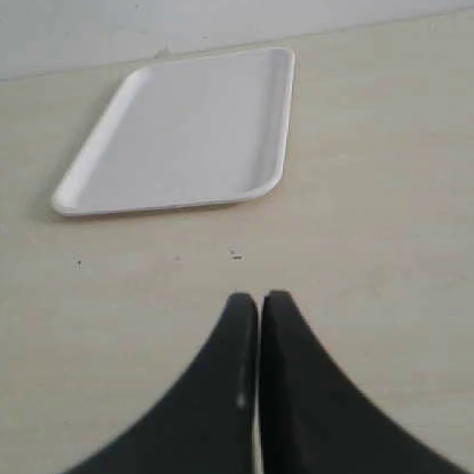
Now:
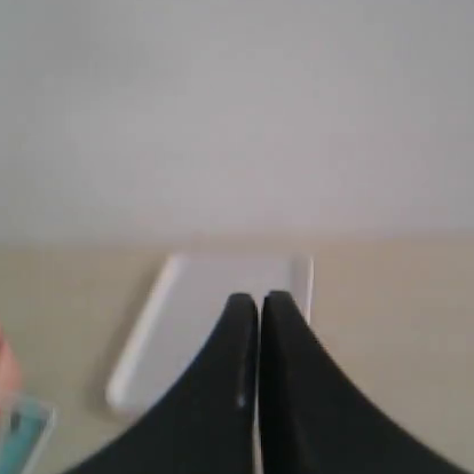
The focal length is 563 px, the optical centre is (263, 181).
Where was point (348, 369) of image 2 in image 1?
[338, 143]
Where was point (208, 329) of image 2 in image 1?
[174, 132]
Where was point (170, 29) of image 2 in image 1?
out of view
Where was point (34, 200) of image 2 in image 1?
out of view
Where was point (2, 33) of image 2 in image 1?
out of view
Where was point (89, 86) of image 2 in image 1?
out of view
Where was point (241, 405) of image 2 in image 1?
on the gripper
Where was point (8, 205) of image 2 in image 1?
out of view
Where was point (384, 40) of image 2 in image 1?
out of view
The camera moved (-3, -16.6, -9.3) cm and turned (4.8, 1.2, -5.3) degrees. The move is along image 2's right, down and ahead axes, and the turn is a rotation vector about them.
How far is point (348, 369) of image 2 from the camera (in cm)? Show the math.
Same point in image 1: (338, 143)
Lens distortion: small
Corrected for the turn = (338, 143) rotated by (-4.8, -1.2, 5.3) degrees = (327, 197)
Parallax in y = 197 − 369 = -172 px
Pixels from centre = 197 − 181 = 16 px
Depth = (focal length × move down − pixels from centre × move ahead) / parallax = (563 × (-16.6) − 16 × (-9.3)) / (-172) = (-9345.8 − (-148.8)) / (-172) = -9197 / (-172) = 53.5 cm
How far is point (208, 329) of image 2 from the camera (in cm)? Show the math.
Same point in image 1: (174, 132)
Lens distortion: small
Corrected for the turn = (174, 132) rotated by (-4.8, -1.2, 5.3) degrees = (165, 171)
Parallax in y = 171 − 329 = -158 px
Pixels from centre = 171 − 181 = -10 px
Depth = (focal length × move down − pixels from centre × move ahead) / parallax = (563 × (-16.6) − (-10) × (-9.3)) / (-158) = (-9345.8 − 93) / (-158) = -9438.8 / (-158) = 59.7 cm
